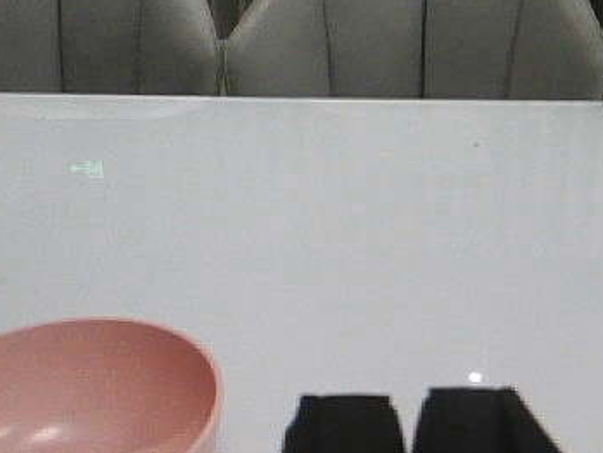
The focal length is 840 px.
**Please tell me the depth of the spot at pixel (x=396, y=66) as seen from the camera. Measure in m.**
About 1.06 m.

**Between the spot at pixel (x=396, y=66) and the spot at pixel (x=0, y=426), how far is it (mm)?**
About 783 mm.

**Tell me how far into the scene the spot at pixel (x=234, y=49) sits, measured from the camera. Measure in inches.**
About 40 in.

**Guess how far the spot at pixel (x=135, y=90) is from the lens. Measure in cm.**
About 111 cm.

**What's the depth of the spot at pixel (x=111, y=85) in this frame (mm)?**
About 1127 mm.

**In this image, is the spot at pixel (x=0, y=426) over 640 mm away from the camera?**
No.

